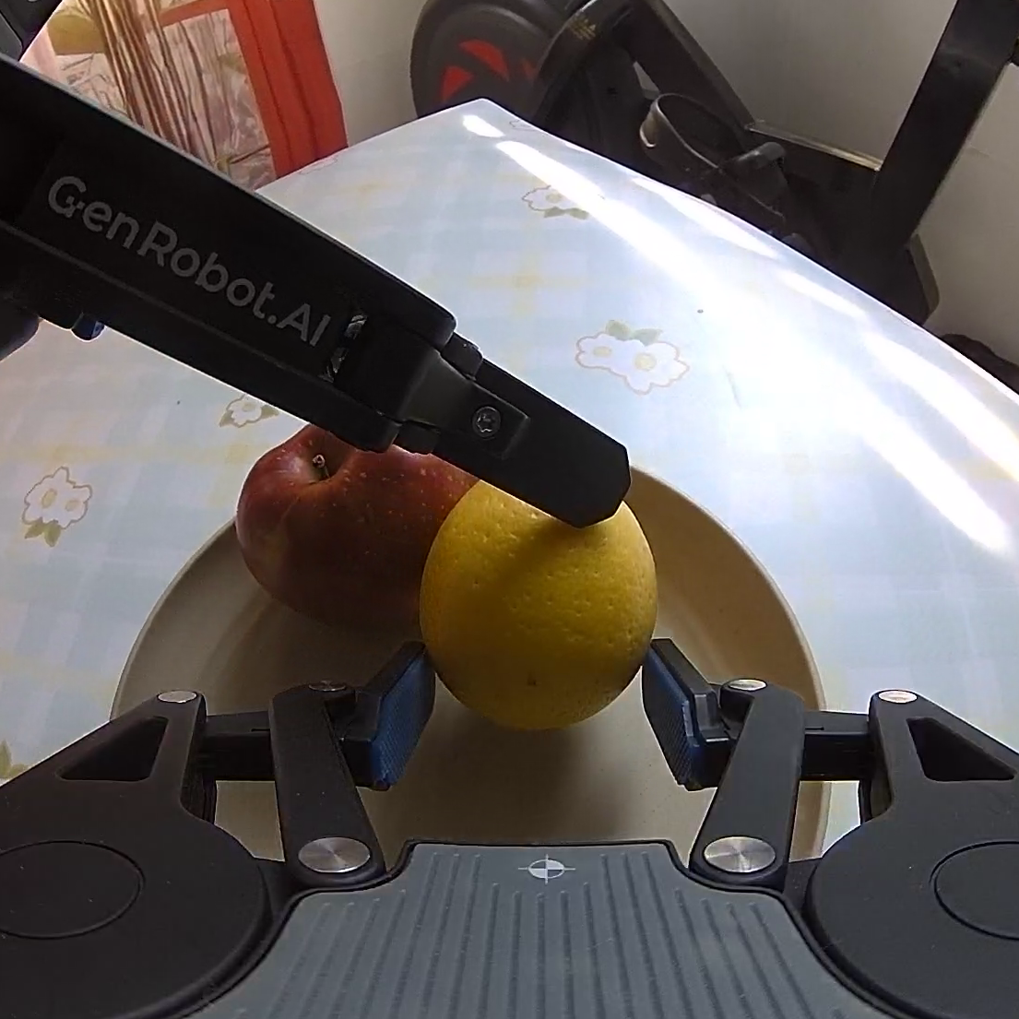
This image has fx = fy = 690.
Q: For my lab report, what is the width of the large yellow dimpled citrus located at (536, 610) (millimeters)? Use a full sentence.
A: Measured across, the large yellow dimpled citrus located at (536, 610) comes to 43 mm.
Q: Which has more distance from the camera: the round beige plate or the large yellow dimpled citrus located at (536, 610)? Use a full sentence.
A: In this photo, of the large yellow dimpled citrus located at (536, 610) and the round beige plate, the more distant one is the round beige plate.
Q: For the log: distance between the exercise bike located at (551, 28) and the large yellow dimpled citrus located at (536, 610) (millimeters)? Use a full sentence.
A: Going straight from the exercise bike located at (551, 28) to the large yellow dimpled citrus located at (536, 610) covers 833 mm.
Q: Depth estimate for the dark red apple, please. [millimeters] Use a full sentence.
A: The range from the camera to the dark red apple is 163 mm.
